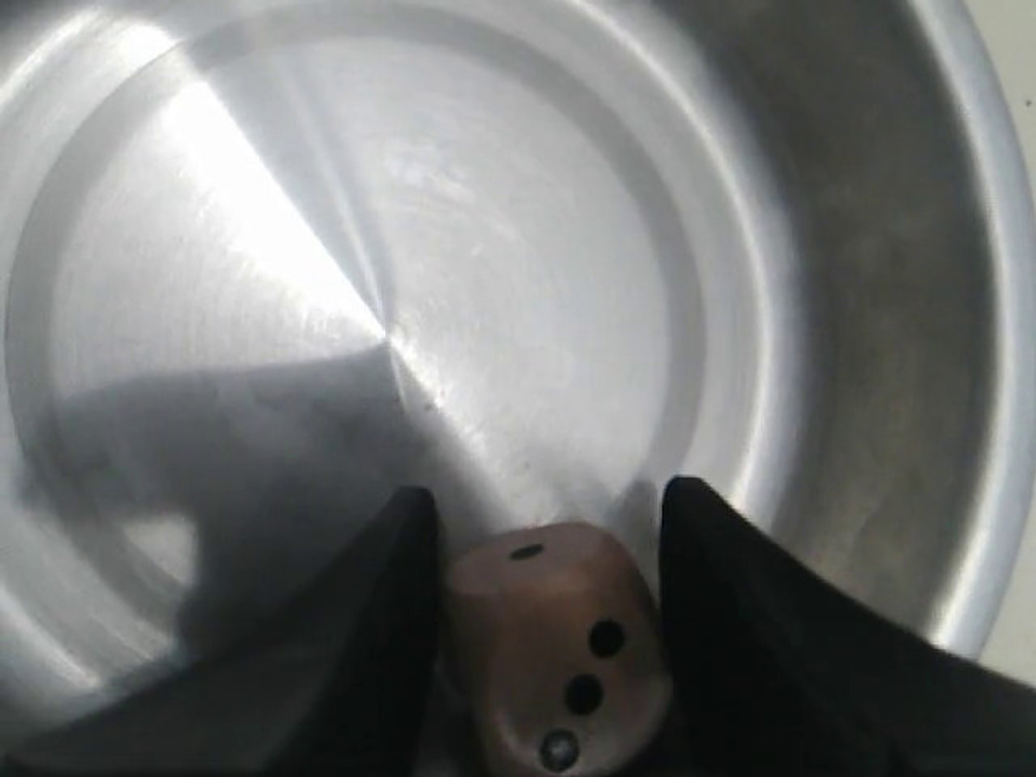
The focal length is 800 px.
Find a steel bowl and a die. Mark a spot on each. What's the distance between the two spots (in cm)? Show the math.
Steel bowl: pixel (810, 324), depth ≈ 14.1 cm
Die: pixel (559, 649), depth ≈ 10.5 cm
Gap across the image ≈ 6.4 cm
Depth gap = 14.1 - 10.5 = 3.6 cm
Total distance = √(gap across the image² + depth gap²) = √(6.4² + 3.6²) = 7.3 cm
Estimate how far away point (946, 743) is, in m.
0.052
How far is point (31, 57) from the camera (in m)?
0.123
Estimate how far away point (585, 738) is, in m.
0.105
